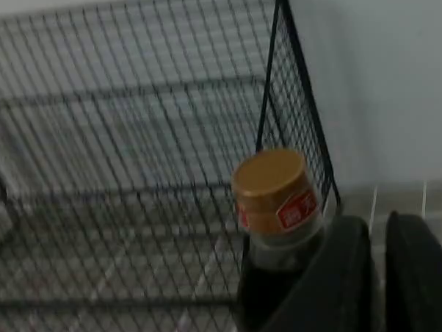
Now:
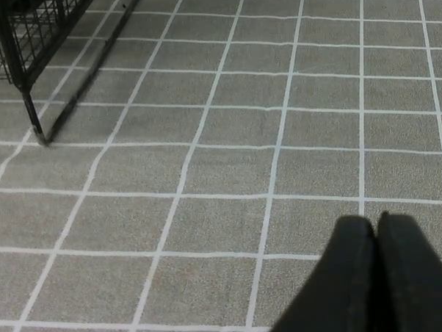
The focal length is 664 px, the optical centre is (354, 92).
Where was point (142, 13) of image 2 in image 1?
hidden
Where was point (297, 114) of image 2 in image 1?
out of view
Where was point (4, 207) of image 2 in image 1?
out of view
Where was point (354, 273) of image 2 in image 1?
on the gripper
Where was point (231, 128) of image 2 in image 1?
out of view
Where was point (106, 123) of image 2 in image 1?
out of view
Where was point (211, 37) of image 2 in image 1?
hidden
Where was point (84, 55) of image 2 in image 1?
hidden
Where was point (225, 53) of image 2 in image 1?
hidden
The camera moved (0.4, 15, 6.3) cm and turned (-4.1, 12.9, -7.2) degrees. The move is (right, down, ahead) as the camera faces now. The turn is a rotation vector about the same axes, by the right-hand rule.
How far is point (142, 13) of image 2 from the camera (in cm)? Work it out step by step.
Match in image 1: hidden, so can't triangulate
Depth by eye ~ 50.9 cm
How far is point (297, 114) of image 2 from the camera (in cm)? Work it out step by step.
Match in image 1: out of view, so can't triangulate
Depth by eye ~ 40.9 cm
